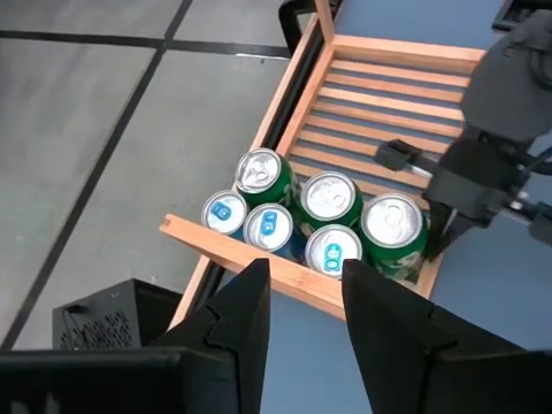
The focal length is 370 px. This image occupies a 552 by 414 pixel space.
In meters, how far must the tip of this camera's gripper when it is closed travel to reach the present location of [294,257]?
0.26

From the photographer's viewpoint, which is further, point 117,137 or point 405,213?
point 117,137

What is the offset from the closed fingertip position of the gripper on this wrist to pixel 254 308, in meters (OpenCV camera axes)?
(-0.013, 0.000, -0.036)

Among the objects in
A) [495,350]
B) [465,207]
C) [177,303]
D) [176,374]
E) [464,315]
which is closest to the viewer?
[176,374]

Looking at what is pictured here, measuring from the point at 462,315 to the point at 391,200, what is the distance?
169 millimetres

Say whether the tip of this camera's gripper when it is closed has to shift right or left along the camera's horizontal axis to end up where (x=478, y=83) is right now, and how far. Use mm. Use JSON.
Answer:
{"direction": "right", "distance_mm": 132}

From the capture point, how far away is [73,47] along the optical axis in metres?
2.35

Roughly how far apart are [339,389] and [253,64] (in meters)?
1.65

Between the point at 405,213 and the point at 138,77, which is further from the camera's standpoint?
the point at 138,77

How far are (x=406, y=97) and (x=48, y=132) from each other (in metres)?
2.14

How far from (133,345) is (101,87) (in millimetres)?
1754

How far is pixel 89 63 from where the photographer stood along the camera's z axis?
221.9 cm

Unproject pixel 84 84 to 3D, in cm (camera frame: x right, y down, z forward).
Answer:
(-111.9, -71.5, 215.1)

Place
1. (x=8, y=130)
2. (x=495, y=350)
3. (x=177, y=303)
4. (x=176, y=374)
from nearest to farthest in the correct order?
1. (x=176, y=374)
2. (x=495, y=350)
3. (x=177, y=303)
4. (x=8, y=130)

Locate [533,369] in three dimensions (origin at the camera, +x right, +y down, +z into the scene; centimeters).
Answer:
(2.7, 1.7, 3.9)

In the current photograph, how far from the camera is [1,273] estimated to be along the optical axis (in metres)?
1.75

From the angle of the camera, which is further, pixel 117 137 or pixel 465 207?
pixel 117 137

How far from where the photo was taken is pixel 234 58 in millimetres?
1854

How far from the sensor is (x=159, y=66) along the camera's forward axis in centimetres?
201.0

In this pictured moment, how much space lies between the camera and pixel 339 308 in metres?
0.29

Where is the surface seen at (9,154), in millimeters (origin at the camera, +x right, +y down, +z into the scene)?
(-1530, -301, 2100)

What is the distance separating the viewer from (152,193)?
1.66 m

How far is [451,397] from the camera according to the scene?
0.174 ft

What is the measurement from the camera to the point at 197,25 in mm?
2050

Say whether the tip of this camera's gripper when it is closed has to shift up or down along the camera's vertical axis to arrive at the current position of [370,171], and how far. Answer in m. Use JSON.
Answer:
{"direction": "up", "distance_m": 0.067}

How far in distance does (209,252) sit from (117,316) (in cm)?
61.3

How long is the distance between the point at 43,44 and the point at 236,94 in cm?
165.3
